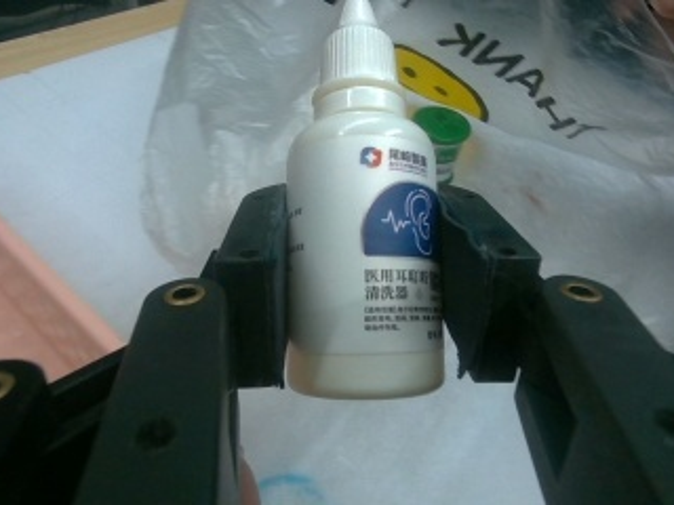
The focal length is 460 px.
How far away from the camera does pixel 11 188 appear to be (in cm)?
28.4

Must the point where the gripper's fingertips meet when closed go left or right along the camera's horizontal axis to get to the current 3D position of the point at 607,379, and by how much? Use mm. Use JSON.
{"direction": "right", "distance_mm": 24}

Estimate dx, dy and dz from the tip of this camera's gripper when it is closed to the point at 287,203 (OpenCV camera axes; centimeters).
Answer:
(-1.4, -0.5, -2.0)

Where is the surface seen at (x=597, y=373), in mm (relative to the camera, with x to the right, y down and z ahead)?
(28, 13, 48)

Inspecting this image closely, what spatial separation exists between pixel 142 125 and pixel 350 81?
298mm

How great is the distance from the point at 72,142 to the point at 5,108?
69 mm

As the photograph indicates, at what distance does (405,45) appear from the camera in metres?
0.314

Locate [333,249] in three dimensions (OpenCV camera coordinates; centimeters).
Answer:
(-0.1, -0.1, 7.8)

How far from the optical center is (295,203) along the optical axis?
3.34 inches

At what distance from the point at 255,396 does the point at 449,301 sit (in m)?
0.162

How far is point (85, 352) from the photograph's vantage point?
0.166m

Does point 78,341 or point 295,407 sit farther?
point 295,407

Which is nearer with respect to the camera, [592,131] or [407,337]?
[407,337]

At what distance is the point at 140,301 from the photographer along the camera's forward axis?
246 mm

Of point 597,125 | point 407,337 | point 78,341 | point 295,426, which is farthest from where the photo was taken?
point 597,125

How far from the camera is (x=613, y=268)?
305 millimetres

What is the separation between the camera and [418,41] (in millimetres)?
307

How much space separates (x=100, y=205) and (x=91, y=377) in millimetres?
253

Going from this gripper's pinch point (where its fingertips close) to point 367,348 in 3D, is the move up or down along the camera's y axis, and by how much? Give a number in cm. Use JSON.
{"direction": "down", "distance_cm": 2.0}

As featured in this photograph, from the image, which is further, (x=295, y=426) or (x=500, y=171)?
(x=500, y=171)

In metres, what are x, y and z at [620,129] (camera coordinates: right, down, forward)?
(0.188, -0.082, 0.302)

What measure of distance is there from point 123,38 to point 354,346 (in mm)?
459

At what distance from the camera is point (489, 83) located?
1.065 ft

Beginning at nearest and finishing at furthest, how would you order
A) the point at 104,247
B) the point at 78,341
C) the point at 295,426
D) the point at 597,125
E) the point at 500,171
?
the point at 78,341
the point at 295,426
the point at 104,247
the point at 597,125
the point at 500,171

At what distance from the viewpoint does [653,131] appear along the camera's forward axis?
28.9 cm

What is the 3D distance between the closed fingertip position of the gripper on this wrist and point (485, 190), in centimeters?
25.7

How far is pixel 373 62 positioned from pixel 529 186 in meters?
0.295
